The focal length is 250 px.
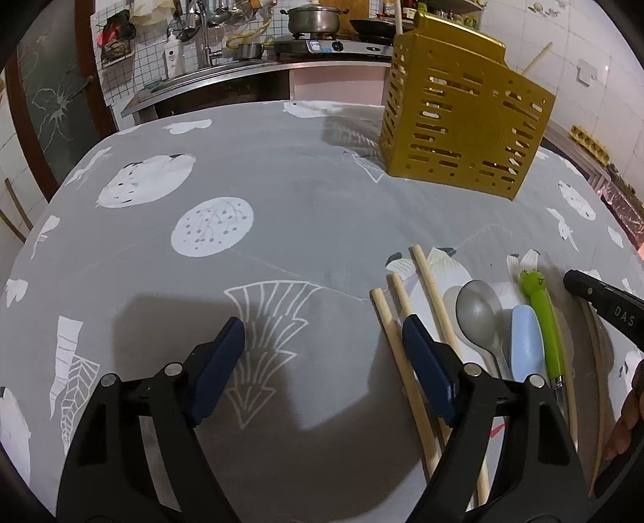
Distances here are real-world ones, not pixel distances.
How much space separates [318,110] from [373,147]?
0.373ft

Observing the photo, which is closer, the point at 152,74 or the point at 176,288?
the point at 176,288

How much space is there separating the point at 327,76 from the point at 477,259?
40.59 inches

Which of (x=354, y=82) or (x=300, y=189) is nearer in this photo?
(x=300, y=189)

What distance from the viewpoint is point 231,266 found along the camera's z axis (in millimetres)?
142

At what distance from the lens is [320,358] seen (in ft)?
0.364

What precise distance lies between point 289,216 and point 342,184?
0.056m

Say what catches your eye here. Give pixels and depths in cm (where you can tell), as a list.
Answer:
- pale blue handle [526, 341]: 10.4 cm
- grey metal spoon [479, 309]: 11.9 cm
- green frog-headed handle [540, 309]

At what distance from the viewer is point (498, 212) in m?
0.189

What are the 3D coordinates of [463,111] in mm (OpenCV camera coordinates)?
(115, -118, 153)

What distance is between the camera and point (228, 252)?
0.486 ft

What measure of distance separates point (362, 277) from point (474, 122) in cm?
16.4

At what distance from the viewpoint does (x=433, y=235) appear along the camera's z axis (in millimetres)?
165

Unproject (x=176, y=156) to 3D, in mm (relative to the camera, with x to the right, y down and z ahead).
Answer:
(-160, -110, 225)

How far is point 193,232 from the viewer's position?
157 millimetres

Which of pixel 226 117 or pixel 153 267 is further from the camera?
pixel 226 117

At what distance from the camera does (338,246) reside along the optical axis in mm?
155

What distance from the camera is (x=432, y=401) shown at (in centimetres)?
7.0
